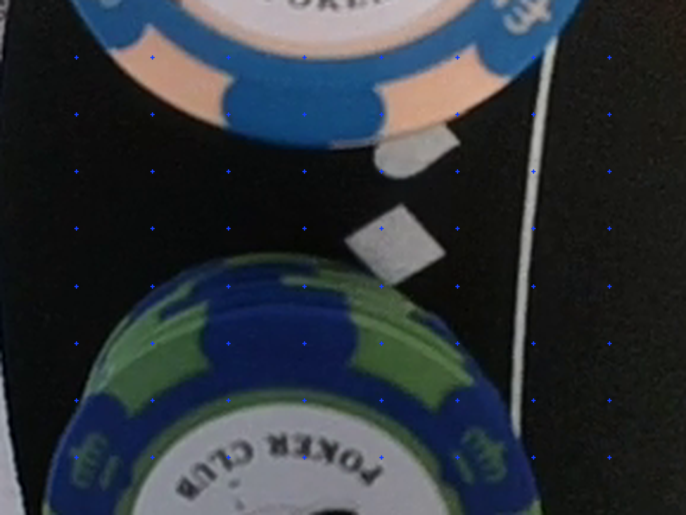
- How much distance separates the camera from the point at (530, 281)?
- Estimated at 76 millimetres.
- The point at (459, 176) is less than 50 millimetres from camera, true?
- No.
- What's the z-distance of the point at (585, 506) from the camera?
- Approximately 78 millimetres.
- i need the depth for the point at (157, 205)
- Around 75 millimetres.
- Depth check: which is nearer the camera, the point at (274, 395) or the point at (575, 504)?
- The point at (274, 395) is closer to the camera.
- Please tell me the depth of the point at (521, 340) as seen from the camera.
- 76 millimetres or so.
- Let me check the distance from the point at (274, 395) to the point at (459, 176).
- Around 30 millimetres.
